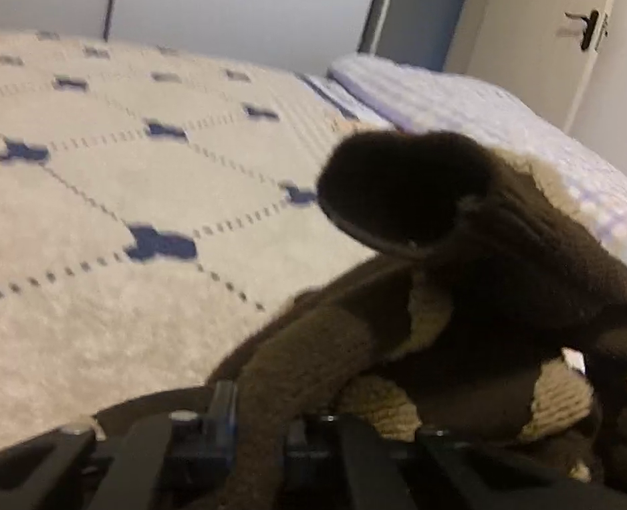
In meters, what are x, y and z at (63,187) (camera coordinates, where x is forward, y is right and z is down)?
(0.414, -0.227, -0.064)

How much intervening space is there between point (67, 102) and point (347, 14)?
4.099ft

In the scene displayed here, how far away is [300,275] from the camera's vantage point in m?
0.398

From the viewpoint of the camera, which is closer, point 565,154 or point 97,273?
point 97,273

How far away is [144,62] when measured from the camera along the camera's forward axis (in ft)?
3.048

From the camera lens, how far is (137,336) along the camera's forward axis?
0.921 feet

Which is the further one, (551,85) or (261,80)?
(551,85)

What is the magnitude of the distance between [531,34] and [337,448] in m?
2.363

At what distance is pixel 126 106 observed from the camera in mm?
658

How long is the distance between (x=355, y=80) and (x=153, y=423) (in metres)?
1.180

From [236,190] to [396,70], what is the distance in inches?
32.48

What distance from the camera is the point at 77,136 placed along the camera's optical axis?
52.2 centimetres

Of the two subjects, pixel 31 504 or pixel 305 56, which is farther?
pixel 305 56

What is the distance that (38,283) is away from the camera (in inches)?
11.41

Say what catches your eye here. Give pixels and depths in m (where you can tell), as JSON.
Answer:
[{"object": "brown fleece garment", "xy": [470, 285]}, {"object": "bed", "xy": [23, 218], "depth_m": 0.351}]

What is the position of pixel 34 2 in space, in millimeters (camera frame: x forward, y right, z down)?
(1288, -876, -840)

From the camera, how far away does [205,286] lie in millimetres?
347

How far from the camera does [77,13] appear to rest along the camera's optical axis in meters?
1.354
